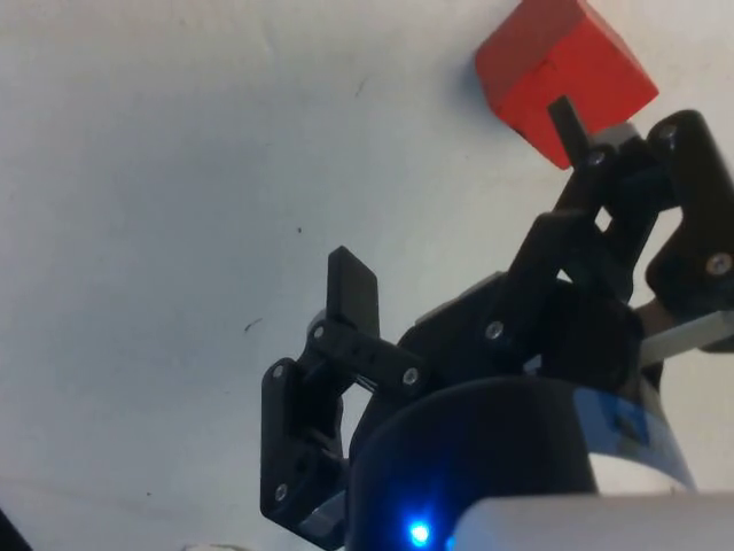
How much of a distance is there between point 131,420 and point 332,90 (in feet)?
0.954

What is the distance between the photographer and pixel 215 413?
49.1cm

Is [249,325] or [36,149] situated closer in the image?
[36,149]

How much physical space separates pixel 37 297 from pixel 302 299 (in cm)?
15.3

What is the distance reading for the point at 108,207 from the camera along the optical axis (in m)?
0.366

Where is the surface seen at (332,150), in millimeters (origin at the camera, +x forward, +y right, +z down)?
(349, -19, -68)

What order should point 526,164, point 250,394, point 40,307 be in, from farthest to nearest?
point 250,394 → point 40,307 → point 526,164

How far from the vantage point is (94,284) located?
0.403m

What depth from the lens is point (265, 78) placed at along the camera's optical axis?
321mm

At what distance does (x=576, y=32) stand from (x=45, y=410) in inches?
16.17

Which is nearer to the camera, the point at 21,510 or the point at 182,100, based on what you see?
the point at 182,100

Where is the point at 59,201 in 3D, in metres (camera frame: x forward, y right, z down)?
(0.363, -0.160, -0.045)

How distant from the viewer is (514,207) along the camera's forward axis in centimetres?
37.8

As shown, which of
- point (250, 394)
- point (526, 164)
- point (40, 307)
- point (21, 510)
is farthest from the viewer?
point (21, 510)

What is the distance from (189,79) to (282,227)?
9.3cm

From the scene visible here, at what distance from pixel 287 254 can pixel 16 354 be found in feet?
0.624

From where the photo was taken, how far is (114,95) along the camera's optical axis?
0.324m

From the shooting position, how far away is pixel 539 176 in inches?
14.33

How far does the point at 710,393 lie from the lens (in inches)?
19.65

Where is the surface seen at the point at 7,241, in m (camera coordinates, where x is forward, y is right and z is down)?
(0.379, -0.195, -0.025)

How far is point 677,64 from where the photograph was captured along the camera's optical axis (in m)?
0.325

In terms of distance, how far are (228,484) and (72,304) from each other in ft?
0.697

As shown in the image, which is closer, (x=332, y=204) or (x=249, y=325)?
(x=332, y=204)
